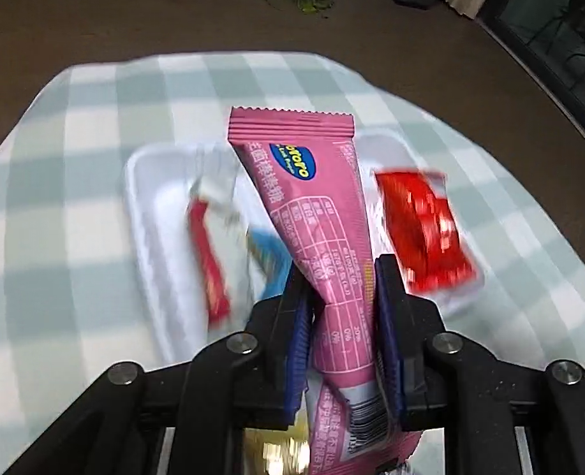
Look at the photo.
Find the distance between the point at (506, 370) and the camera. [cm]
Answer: 7.3
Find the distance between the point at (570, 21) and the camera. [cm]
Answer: 185.3
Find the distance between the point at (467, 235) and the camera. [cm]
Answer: 39.6
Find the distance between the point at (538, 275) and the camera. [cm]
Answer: 39.2
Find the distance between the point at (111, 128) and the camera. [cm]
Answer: 34.2
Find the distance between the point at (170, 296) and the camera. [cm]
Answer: 27.3
